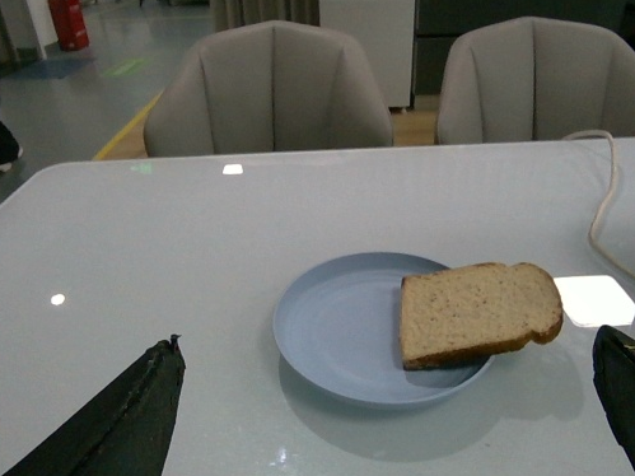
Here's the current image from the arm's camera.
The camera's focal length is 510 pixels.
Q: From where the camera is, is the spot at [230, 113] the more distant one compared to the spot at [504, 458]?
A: yes
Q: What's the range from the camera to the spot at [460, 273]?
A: Looks like 46.9cm.
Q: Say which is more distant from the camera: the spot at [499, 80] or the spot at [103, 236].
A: The spot at [499, 80] is deeper.
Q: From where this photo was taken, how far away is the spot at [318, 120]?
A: Close to 99.4cm.
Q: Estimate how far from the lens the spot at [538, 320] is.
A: Around 39.8cm.
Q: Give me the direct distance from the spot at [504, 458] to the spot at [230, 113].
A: ~82.7cm
